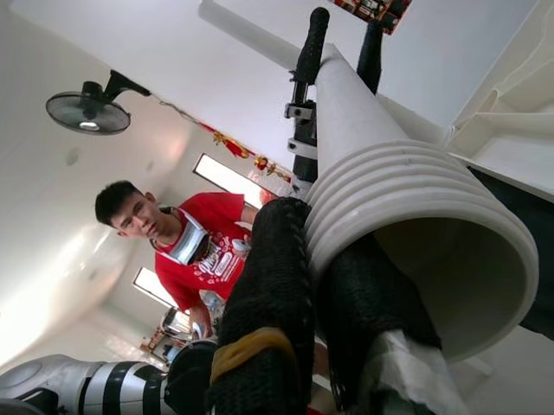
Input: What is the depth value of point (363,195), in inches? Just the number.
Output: 2.7
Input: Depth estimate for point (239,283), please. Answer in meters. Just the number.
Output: 0.066
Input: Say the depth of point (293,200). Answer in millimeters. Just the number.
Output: 87
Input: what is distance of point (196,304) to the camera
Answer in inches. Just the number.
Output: 55.8
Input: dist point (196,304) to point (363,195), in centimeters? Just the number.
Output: 145.2
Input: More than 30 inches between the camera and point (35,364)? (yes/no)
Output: no
